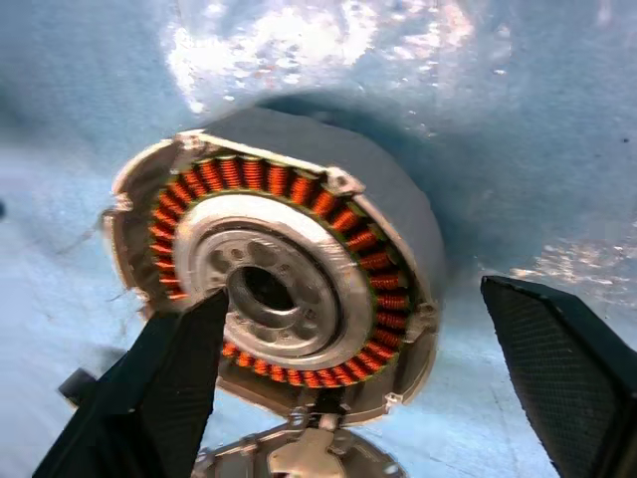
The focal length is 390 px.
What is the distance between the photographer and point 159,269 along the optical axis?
0.387 feet

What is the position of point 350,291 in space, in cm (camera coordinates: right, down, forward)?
(0.8, 1.1, 9.6)

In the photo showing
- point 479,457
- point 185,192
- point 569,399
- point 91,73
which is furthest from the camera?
point 479,457

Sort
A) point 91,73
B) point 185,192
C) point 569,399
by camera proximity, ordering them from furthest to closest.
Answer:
point 91,73
point 185,192
point 569,399

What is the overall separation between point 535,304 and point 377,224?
36mm

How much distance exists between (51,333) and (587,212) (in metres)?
0.297

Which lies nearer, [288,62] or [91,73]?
[288,62]

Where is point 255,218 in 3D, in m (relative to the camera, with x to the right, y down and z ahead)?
(-0.015, -0.006, 0.093)

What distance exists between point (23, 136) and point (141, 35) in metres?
0.082

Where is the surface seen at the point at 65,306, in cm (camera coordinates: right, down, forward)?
(-14.7, 3.5, 22.4)

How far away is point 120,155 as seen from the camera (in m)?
0.138

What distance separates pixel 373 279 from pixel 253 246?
0.031 m

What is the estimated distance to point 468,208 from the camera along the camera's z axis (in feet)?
0.336

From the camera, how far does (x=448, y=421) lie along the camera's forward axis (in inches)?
6.15

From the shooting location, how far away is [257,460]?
11.6 centimetres

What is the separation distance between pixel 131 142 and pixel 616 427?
14.6 cm

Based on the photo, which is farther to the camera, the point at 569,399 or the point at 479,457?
the point at 479,457

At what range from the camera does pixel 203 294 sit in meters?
0.114

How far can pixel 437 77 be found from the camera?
0.288 feet

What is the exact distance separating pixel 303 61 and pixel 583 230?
3.19 inches

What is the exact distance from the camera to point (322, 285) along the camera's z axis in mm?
97

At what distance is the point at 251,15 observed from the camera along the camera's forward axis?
3.73 inches

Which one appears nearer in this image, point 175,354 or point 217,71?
point 175,354
